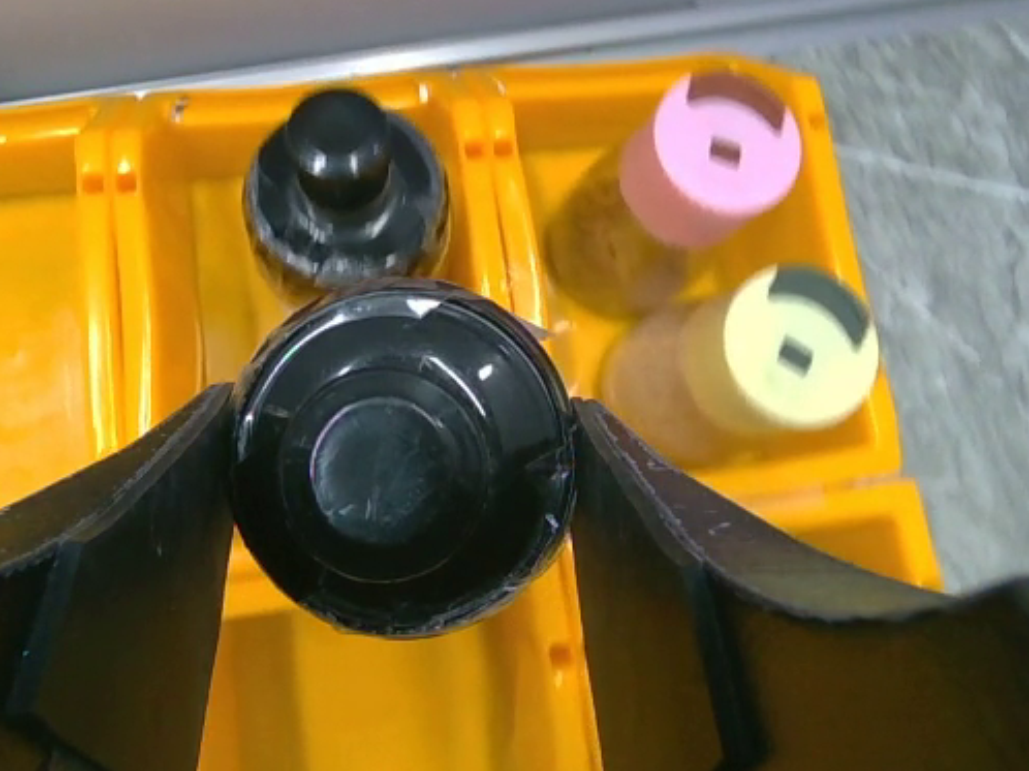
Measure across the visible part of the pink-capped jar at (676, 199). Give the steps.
Actual span ≈ 4.2 cm
Endpoints: (624, 147), (718, 240)
Apparent span = √((718 − 624)² + (240 − 147)²) = 132 px
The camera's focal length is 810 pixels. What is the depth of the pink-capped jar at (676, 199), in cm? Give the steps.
Depth = focal length × actual span ÷ apparent span = 810 × 4.2 ÷ 132 = 25.8 cm
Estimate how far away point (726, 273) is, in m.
0.330
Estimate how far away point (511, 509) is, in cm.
12.5
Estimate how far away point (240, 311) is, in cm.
32.2
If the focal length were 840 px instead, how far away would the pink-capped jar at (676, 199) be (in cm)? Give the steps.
Depth = focal length × actual span ÷ apparent span = 840 × 4.2 ÷ 132 = 26.7 cm
